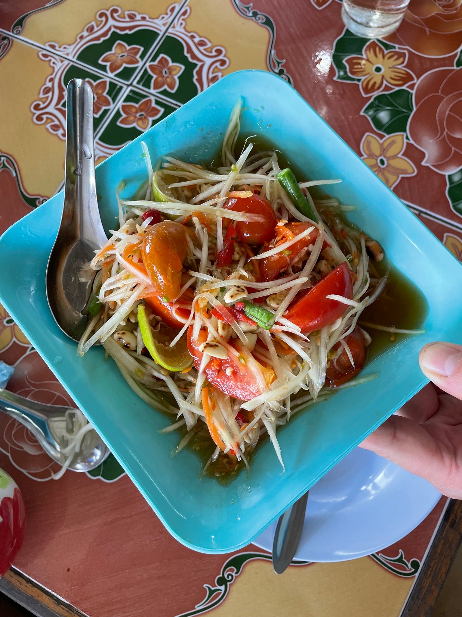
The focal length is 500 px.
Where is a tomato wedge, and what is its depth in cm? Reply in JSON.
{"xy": [239, 374], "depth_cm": 25.3}
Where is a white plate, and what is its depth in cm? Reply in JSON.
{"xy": [359, 509], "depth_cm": 33.4}
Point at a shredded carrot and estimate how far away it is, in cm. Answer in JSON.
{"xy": [210, 418], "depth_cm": 26.4}
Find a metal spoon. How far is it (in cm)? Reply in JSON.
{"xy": [75, 217], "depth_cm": 27.1}
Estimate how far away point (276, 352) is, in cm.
26.3
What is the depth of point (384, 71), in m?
0.37
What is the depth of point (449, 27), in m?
0.37
